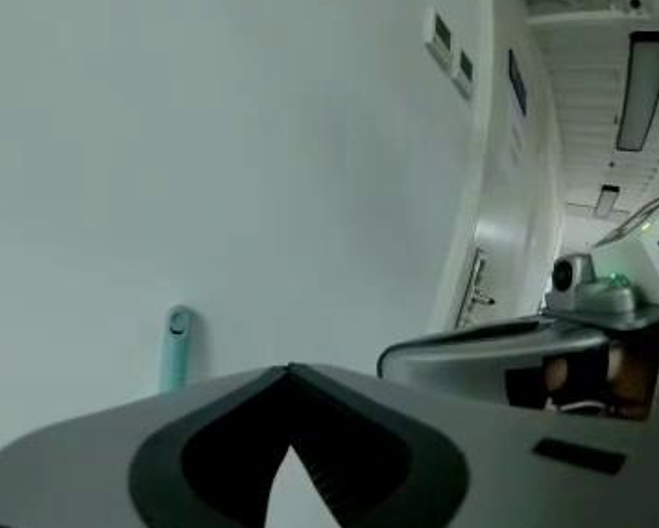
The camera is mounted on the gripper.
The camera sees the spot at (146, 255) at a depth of 8.0 inches.
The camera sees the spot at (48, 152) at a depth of 5.1 inches.
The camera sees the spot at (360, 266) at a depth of 16.3 inches.
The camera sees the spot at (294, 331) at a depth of 13.7 inches.
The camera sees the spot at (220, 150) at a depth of 8.9 inches.
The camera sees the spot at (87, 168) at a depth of 6.0 inches.
